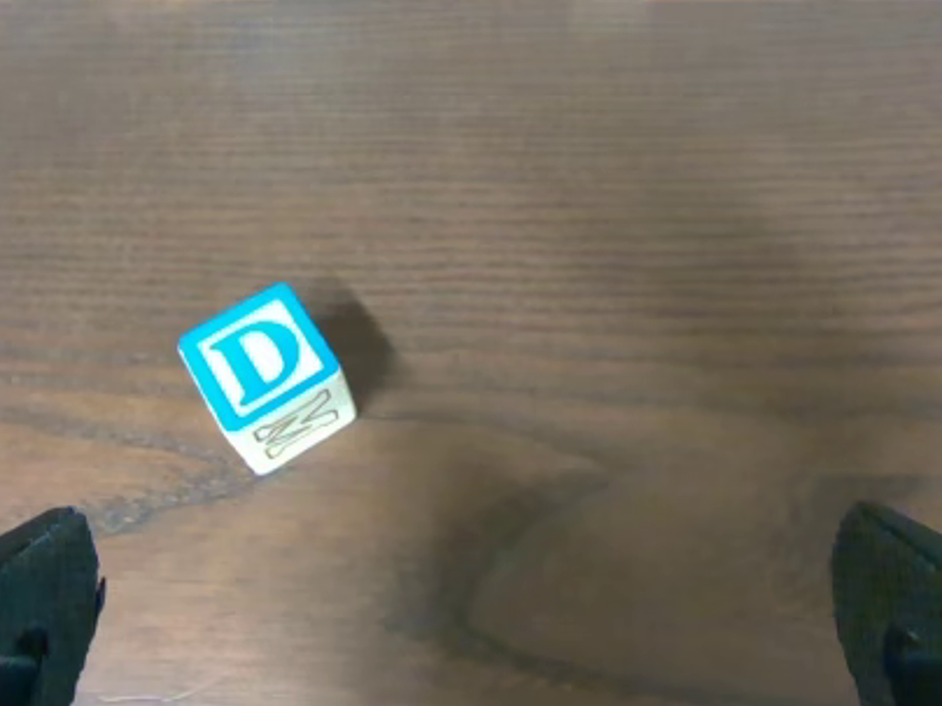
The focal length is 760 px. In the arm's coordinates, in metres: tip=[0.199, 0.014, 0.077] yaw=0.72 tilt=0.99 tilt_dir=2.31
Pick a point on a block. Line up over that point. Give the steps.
Block: at (259, 359)
Spot straight below the gripper: (463, 654)
Error right in the image ≈ -0.047 m
Error up in the image ≈ 0.059 m
Image right, in the arm's axes = (cos(yaw), sin(yaw)) = (cos(0.72), sin(0.72)) = (0.752, 0.659)
Image up, in the arm's axes = (-sin(yaw), cos(yaw)) = (-0.659, 0.752)
Move = error right × image right + error up × image up = -0.047 × (0.752, 0.659) + 0.059 × (-0.659, 0.752) = (-0.074, 0.013) m
New position = tip + move = (0.199, 0.014) + (-0.074, 0.013) = (0.125, 0.027) m
Length of the move = √((-0.074)² + 0.013²) = 0.075 m
Lined up to begin with (within 0.02 m)? 0.075 ≥ 0.02, so no
